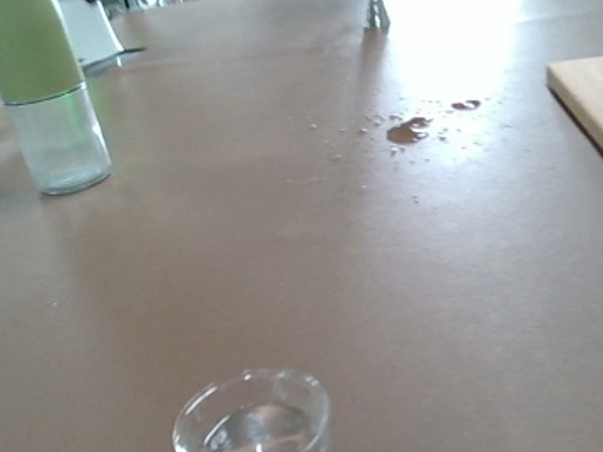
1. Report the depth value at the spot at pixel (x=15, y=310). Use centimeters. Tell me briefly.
Approximately 40.4 cm.
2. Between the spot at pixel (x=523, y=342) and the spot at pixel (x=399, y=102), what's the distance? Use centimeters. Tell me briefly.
My estimate is 40.2 cm.
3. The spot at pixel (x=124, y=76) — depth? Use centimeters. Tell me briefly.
Depth: 99.4 cm.
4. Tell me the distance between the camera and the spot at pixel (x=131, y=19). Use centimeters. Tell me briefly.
Approximately 155.2 cm.
